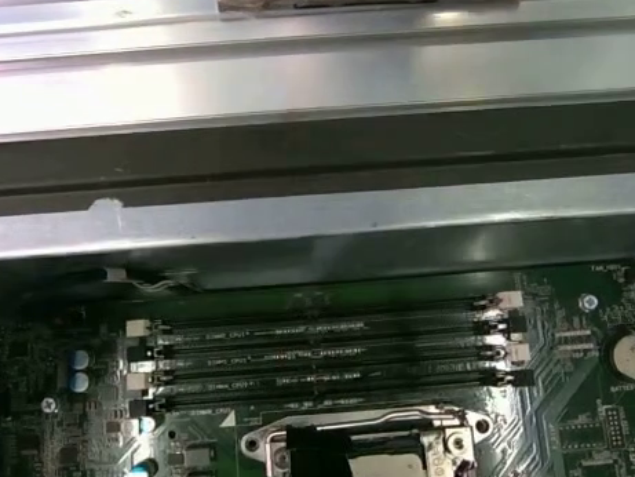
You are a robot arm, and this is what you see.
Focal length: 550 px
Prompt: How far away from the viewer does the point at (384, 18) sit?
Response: From the lens, the point at (384, 18) is about 28.6 centimeters away.

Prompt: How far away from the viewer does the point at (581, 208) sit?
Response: From the lens, the point at (581, 208) is about 9.0 centimeters away.

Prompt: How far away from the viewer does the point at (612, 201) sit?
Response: From the lens, the point at (612, 201) is about 9.1 centimeters away.

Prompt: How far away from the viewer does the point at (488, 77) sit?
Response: From the lens, the point at (488, 77) is about 28.2 centimeters away.

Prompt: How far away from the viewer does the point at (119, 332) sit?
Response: From the lens, the point at (119, 332) is about 22.7 centimeters away.

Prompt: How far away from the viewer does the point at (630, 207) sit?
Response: From the lens, the point at (630, 207) is about 9.1 centimeters away.

